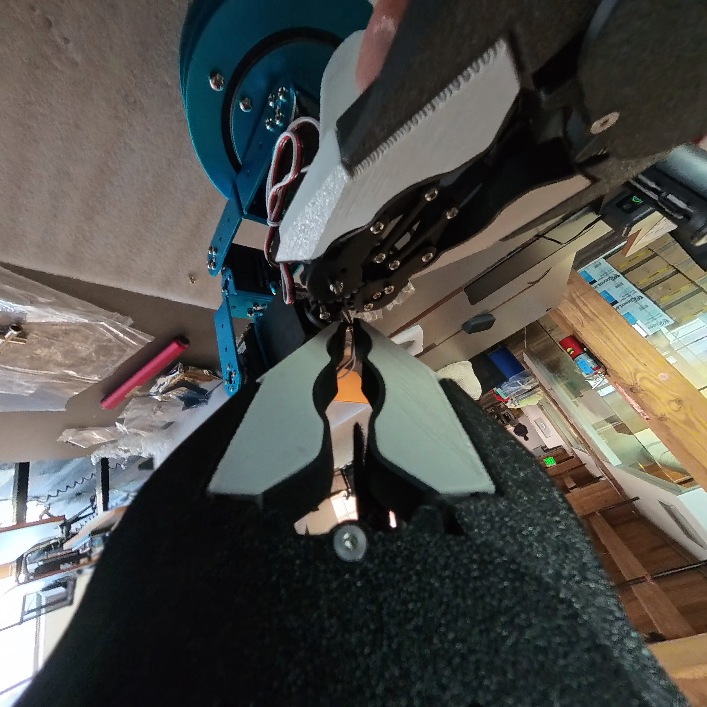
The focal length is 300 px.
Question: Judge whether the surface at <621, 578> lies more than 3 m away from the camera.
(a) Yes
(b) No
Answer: (a)

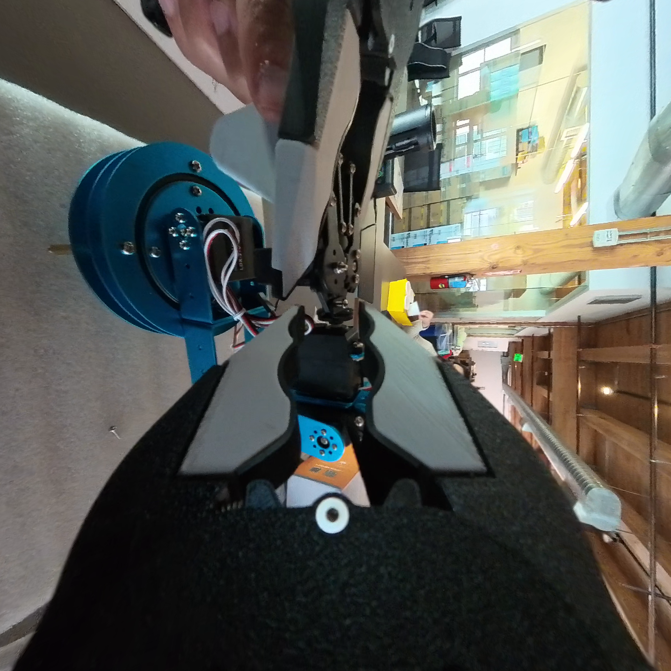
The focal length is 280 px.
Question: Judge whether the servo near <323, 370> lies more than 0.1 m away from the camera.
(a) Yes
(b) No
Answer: (a)

